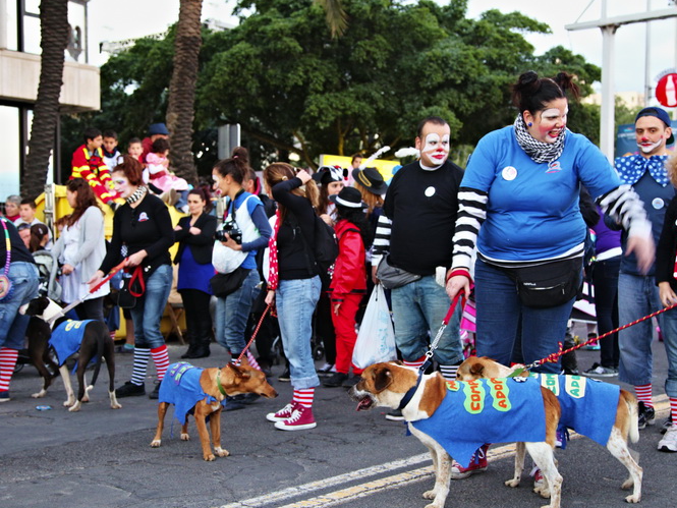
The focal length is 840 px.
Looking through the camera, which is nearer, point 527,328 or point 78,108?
point 527,328

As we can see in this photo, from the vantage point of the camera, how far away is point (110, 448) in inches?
230

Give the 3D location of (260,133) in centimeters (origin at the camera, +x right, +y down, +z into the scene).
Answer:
(-311, -476, 3350)

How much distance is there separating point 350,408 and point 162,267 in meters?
2.12

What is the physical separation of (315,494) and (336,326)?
3.67m

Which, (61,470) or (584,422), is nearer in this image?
(584,422)

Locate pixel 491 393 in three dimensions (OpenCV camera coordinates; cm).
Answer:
(78, 71, 431)

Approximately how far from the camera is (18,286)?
24.9 ft

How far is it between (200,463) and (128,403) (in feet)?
7.20

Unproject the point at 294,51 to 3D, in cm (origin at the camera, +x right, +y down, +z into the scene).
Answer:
(-150, -695, 2907)

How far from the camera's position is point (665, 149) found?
6.33m

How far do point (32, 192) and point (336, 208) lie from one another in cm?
871

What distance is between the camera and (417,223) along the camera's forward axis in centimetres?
562

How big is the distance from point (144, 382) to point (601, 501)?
4636mm

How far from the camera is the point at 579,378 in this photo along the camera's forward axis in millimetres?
4497

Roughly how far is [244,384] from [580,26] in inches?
736

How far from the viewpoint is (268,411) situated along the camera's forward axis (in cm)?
706

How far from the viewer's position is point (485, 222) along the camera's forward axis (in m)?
4.95

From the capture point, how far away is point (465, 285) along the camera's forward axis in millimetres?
4692

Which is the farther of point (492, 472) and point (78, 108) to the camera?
point (78, 108)

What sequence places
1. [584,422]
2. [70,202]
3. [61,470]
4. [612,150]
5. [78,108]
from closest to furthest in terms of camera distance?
[584,422]
[61,470]
[70,202]
[612,150]
[78,108]

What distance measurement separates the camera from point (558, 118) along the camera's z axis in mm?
4595

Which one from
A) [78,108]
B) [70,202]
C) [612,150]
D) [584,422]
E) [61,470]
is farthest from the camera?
[78,108]
